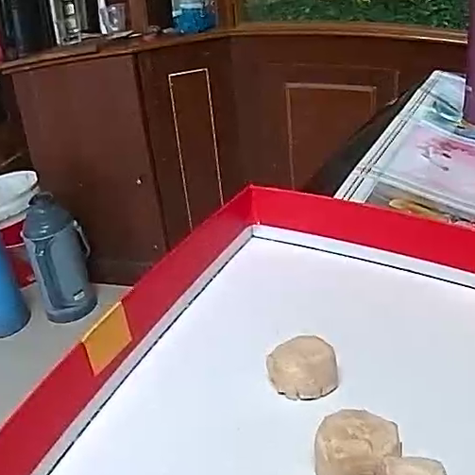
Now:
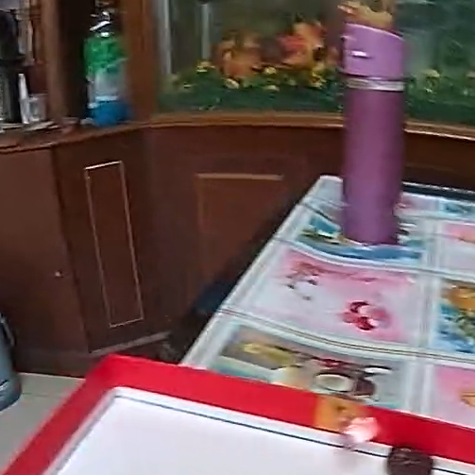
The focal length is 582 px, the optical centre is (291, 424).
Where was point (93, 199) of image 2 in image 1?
[177, 107]
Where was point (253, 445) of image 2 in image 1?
[419, 289]
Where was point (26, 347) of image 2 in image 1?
[103, 257]
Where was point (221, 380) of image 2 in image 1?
[383, 215]
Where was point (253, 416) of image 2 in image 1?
[416, 260]
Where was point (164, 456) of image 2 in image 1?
[318, 294]
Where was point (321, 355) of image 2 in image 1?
[470, 218]
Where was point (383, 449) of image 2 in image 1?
out of view
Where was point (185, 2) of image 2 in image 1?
out of view
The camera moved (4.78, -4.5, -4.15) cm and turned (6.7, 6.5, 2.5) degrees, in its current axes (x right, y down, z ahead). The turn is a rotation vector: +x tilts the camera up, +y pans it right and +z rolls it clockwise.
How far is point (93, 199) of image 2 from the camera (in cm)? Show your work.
Match in image 1: (177, 107)
Lens distortion: too large to triangulate
Depth by eye ≈ 136.0 cm
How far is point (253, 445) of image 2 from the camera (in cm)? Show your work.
Match in image 1: (419, 289)
Lens distortion: too large to triangulate
Depth by eye ≈ 31.3 cm
